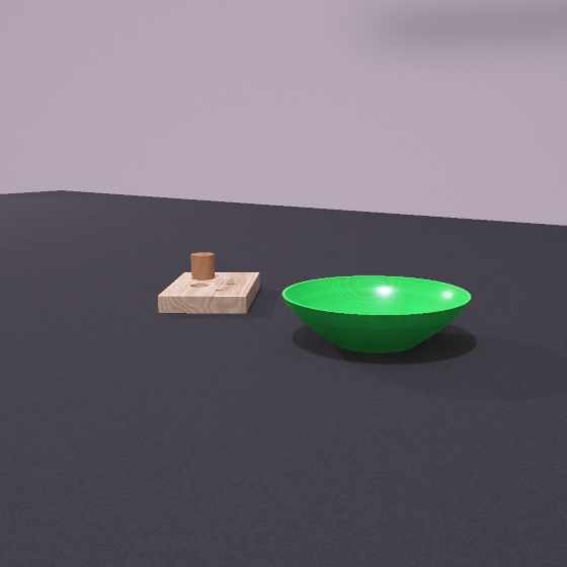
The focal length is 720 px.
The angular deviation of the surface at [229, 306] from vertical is 0°.
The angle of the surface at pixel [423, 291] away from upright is 37°.
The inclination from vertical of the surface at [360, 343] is 52°.
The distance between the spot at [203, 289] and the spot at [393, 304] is 145 mm.
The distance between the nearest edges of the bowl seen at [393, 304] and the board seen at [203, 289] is 58 mm.
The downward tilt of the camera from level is 11°.
